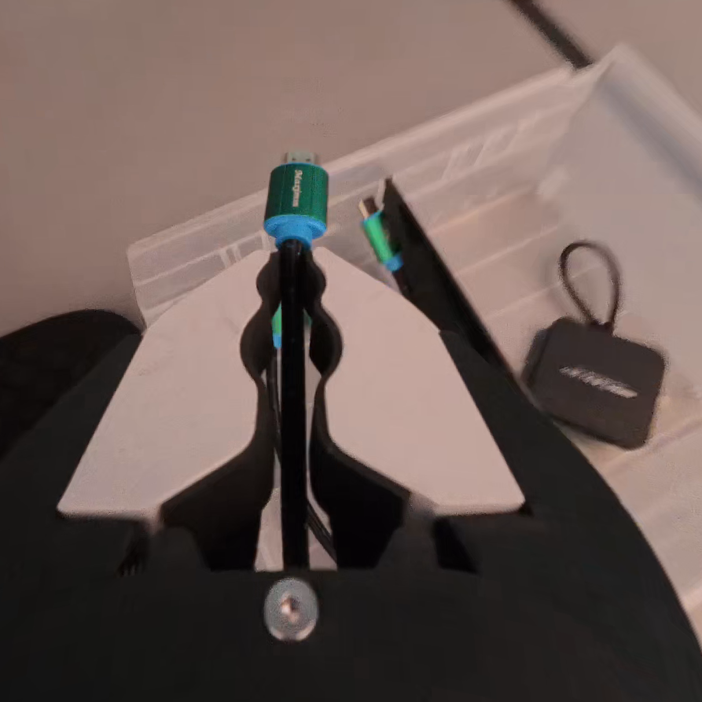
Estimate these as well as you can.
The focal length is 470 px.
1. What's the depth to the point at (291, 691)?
Roughly 1.9 in.
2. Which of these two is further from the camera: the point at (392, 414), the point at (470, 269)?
The point at (470, 269) is the farther one.
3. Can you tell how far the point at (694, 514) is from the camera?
The point at (694, 514) sits about 11.7 in away.
